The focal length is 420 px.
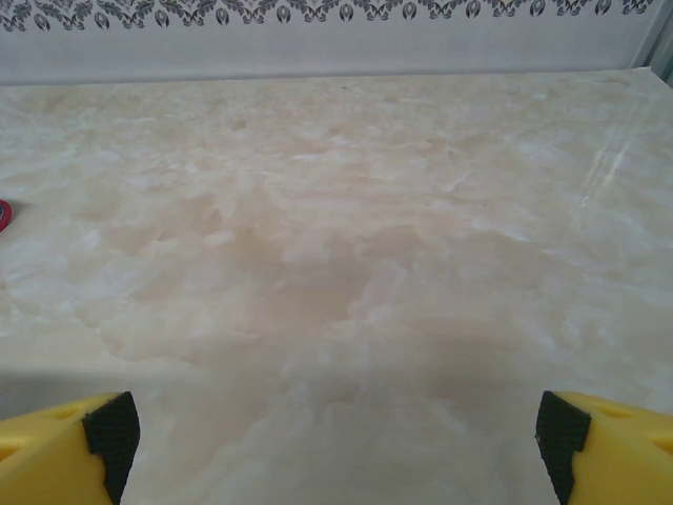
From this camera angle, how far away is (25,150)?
1.062 ft

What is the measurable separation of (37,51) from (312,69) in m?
0.284

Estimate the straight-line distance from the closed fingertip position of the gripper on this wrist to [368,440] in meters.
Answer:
0.084

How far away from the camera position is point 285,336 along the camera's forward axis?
202 mm

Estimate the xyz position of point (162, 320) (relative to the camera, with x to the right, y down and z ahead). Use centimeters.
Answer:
(-8.9, 3.2, 21.0)

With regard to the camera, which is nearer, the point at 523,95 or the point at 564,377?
the point at 564,377

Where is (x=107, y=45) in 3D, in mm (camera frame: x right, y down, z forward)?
(-232, -214, 415)

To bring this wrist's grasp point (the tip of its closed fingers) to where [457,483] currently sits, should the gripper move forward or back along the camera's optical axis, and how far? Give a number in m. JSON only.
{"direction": "forward", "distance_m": 0.061}

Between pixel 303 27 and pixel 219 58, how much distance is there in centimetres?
9.3

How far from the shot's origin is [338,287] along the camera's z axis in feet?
0.725

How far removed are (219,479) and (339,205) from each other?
0.549ft

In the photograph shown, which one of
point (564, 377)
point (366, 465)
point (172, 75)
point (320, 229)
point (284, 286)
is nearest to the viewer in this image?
point (366, 465)

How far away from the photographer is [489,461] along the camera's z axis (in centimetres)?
16.0

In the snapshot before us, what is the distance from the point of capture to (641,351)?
189mm

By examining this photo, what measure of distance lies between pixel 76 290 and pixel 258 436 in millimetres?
136

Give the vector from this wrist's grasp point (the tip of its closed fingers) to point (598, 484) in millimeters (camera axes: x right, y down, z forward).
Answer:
(47, 6, -20)

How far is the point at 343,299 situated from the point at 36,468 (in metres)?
0.160

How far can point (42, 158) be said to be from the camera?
31.6 centimetres

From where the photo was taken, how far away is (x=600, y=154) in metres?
0.296

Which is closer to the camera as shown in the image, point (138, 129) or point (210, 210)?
point (210, 210)

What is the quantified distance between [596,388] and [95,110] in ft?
1.378

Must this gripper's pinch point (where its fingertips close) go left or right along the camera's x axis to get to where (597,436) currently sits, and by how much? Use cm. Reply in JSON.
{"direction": "right", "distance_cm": 4.6}

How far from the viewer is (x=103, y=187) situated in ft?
0.944

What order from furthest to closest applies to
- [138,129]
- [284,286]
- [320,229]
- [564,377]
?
1. [138,129]
2. [320,229]
3. [284,286]
4. [564,377]

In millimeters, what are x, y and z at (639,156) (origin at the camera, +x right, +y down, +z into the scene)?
(217, -72, 292)

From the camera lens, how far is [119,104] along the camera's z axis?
369 mm

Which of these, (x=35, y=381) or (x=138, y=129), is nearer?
(x=35, y=381)
